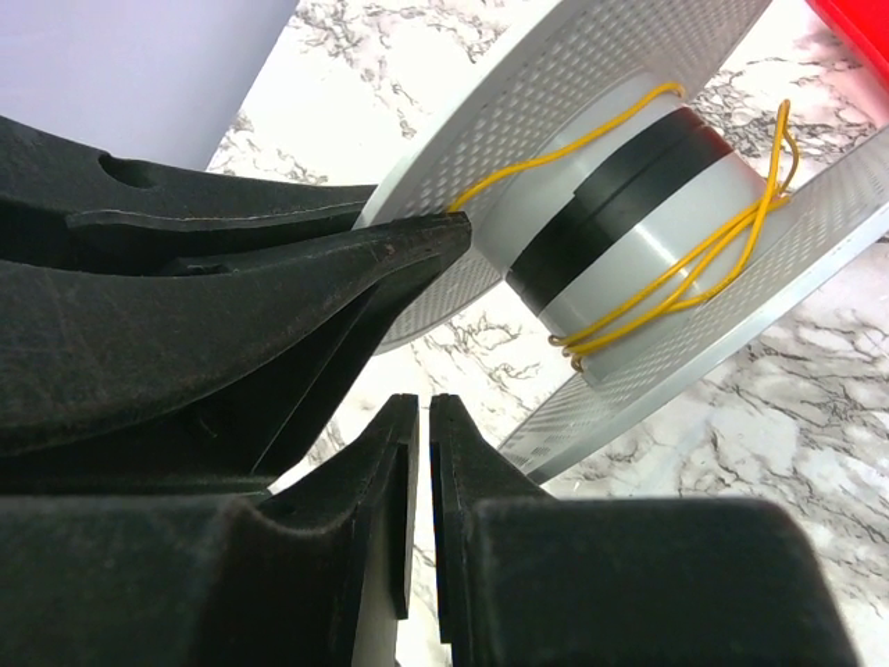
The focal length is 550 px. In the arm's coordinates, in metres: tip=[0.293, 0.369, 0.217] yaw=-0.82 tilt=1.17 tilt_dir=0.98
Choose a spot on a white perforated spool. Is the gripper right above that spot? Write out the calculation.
White perforated spool: at (575, 49)
Spot straight below the gripper: (425, 408)
Gap right in the image ≈ 0.056 m
Gap up in the image ≈ 0.068 m
Image right, in the arm's axes = (cos(yaw), sin(yaw)) = (cos(-0.82), sin(-0.82)) = (0.682, -0.731)
Image up, in the arm's axes = (-sin(yaw), cos(yaw)) = (0.731, 0.682)
Move = gap right · image right + gap up · image up = 0.056 · (0.682, -0.731) + 0.068 · (0.731, 0.682) = (0.088, 0.005) m
New position = tip + move = (0.293, 0.369) + (0.088, 0.005) = (0.381, 0.374) m
Distance to move = √(0.088² + 0.005²) = 0.088 m
Lined up (within 0.02 m)? 0.088 ≥ 0.02, so no
